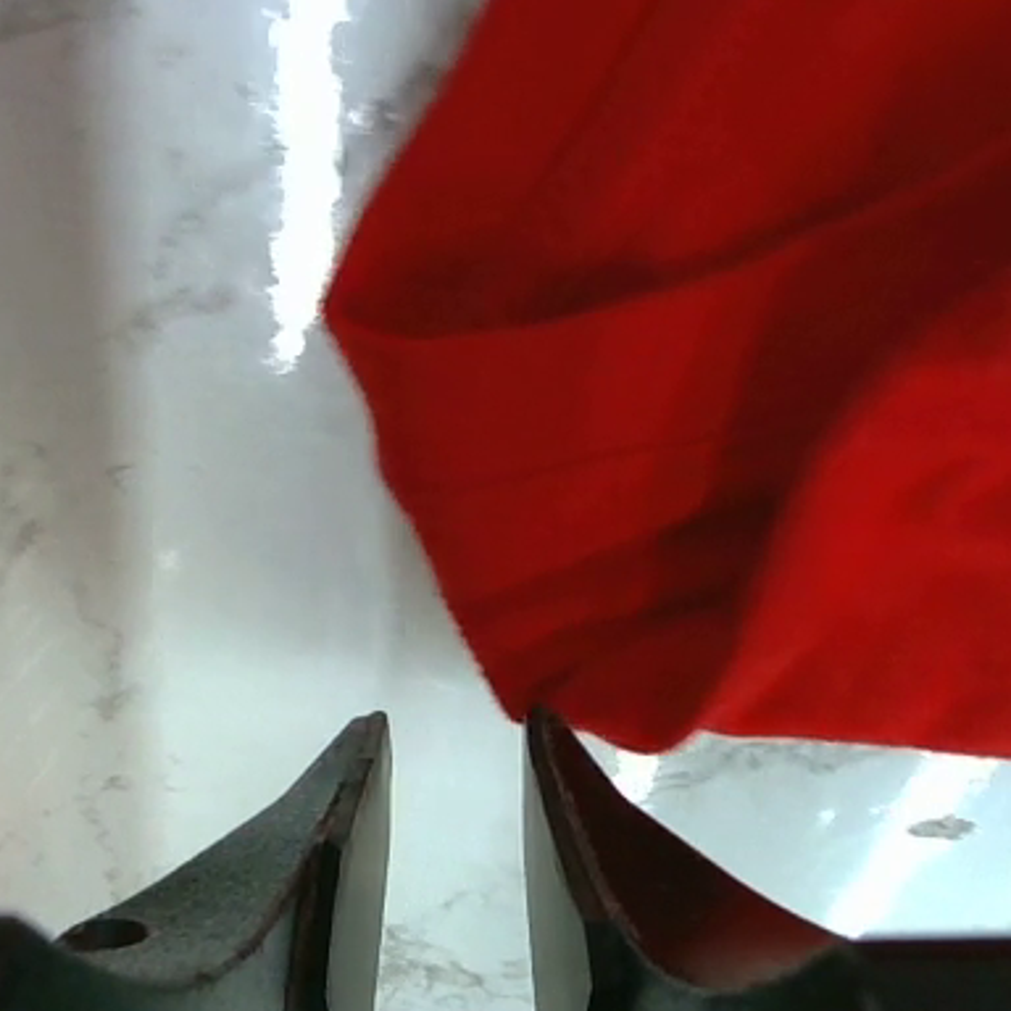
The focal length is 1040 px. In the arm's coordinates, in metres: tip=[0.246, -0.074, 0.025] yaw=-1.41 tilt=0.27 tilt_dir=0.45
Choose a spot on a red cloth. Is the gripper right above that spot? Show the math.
Red cloth: at (812, 333)
Spot straight below the gripper: (460, 668)
Gap right in the picture ~ 0.042 m
Gap up in the picture ~ 0.059 m
Picture right, in the arm's axes = (cos(yaw), sin(yaw)) = (cos(-1.41), sin(-1.41)) = (0.160, -0.987)
Picture up, in the arm's axes = (-sin(yaw), cos(yaw)) = (0.987, 0.160)
Move = gap right * picture right + gap up * picture up = 0.042 * (0.160, -0.987) + 0.059 * (0.987, 0.160) = (0.065, -0.032) m
Target = tip + move = (0.246, -0.074) + (0.065, -0.032) = (0.311, -0.106) m
Distance to move = sqrt(0.065**2 + (-0.032)**2) = 0.072 m
Lined up (within 0.02 m)? 0.072 >= 0.02, so no
